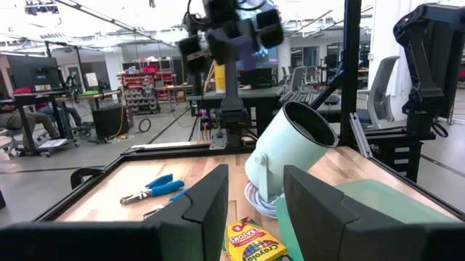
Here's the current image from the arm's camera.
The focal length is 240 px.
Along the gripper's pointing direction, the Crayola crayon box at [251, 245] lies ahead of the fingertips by 16 centimetres.
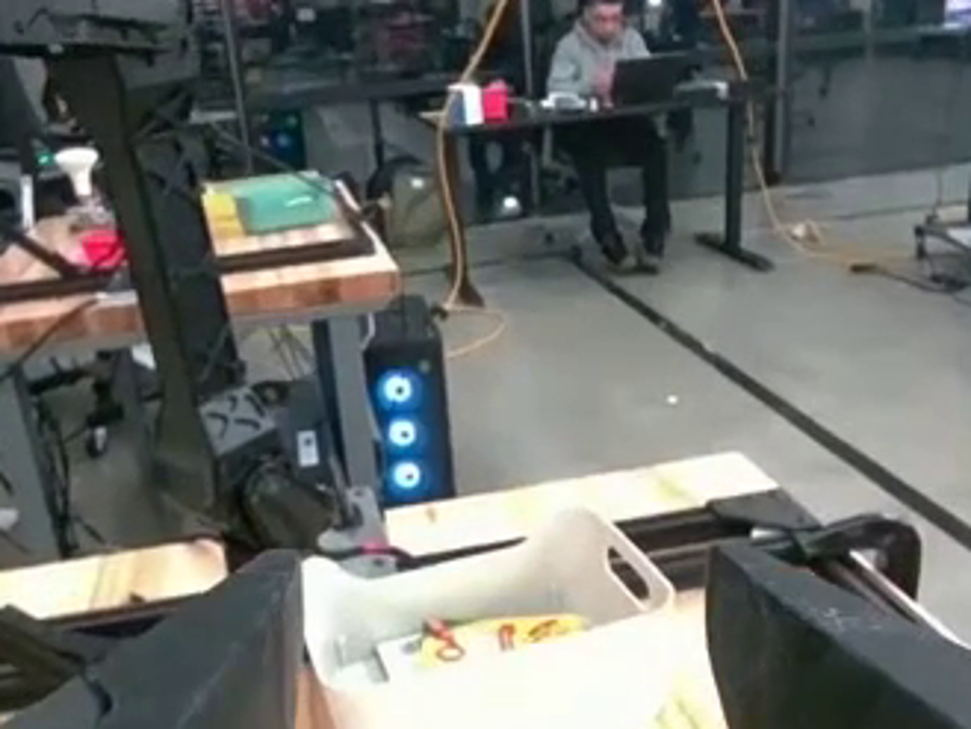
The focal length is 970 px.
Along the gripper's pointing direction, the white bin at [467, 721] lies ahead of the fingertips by 31 centimetres.
